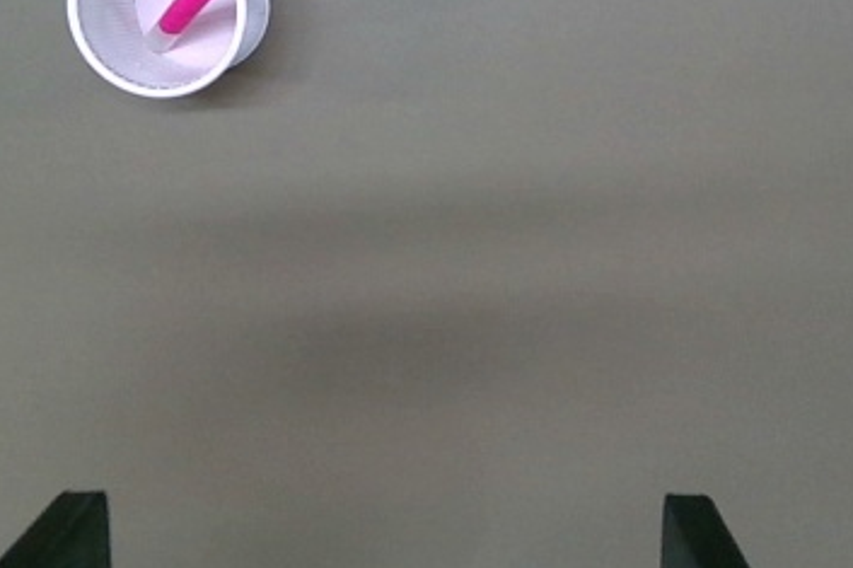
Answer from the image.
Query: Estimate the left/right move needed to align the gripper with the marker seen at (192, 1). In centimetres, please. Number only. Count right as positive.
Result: -13.0
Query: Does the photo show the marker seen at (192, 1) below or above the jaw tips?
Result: above
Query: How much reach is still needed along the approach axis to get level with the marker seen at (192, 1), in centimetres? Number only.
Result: 35.6
